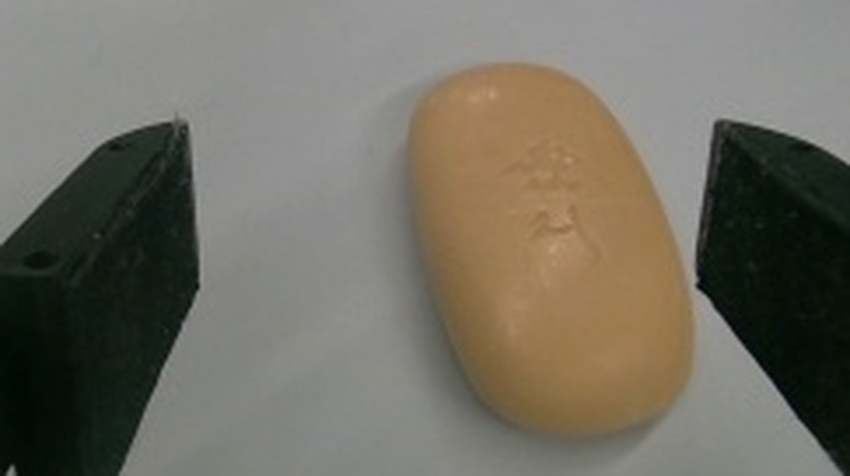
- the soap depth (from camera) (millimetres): 164
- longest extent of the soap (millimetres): 88
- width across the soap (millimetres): 57
